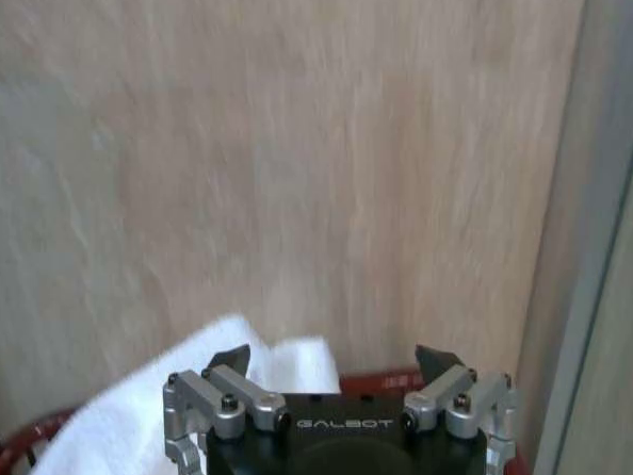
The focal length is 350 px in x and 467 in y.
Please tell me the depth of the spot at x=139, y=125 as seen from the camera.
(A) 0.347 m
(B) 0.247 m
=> B
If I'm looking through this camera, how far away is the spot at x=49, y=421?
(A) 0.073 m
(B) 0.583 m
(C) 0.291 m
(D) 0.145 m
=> C
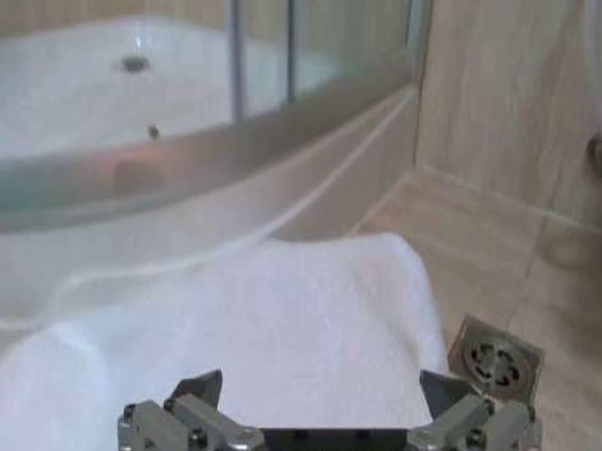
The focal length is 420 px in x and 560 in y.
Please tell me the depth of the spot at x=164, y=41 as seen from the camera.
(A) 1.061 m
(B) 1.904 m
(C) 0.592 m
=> A
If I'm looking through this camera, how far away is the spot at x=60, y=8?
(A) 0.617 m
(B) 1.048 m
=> B
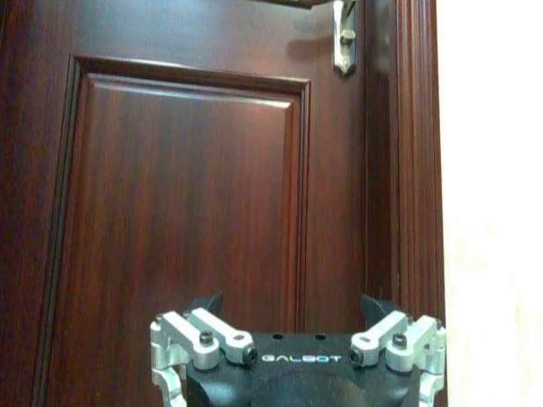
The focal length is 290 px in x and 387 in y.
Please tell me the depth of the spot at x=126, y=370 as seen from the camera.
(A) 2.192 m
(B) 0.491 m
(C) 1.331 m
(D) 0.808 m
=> B
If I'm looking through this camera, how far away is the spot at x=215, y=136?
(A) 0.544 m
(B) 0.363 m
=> A
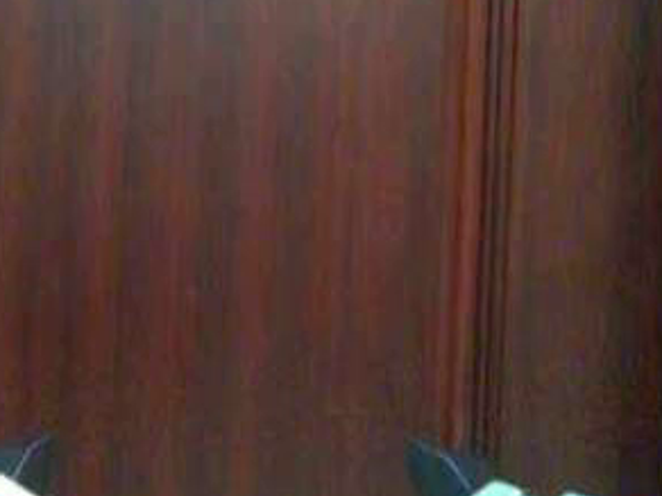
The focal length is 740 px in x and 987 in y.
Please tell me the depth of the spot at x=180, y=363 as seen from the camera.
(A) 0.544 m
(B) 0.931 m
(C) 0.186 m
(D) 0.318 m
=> A
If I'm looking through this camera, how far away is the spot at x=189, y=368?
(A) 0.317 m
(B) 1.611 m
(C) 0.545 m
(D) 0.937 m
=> C
